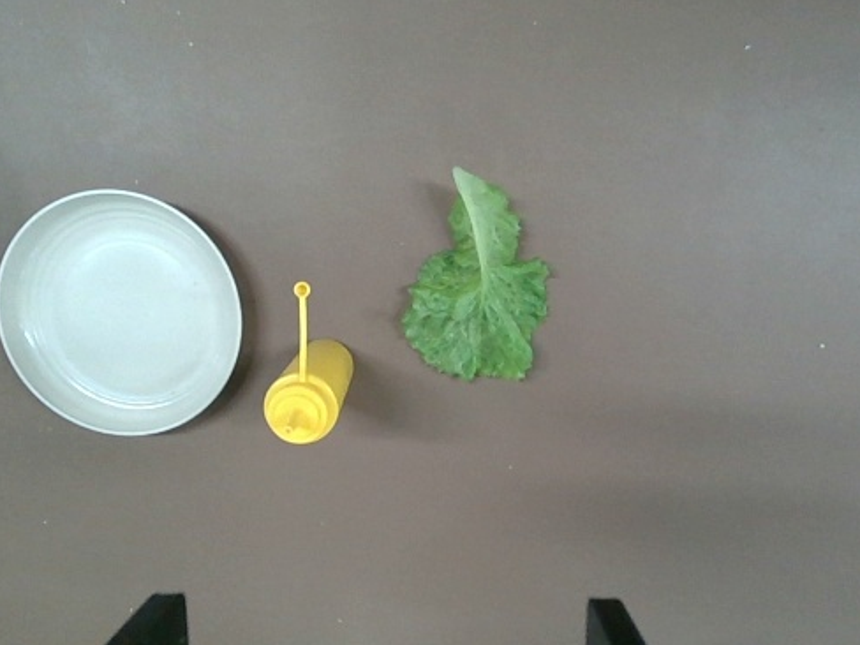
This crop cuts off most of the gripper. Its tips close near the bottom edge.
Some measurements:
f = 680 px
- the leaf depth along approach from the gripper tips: 15.5 inches
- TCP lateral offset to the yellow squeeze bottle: 2.7 inches left
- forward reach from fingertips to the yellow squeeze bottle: 10.6 inches
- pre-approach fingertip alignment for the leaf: 1.7 inches right, 2.2 inches up
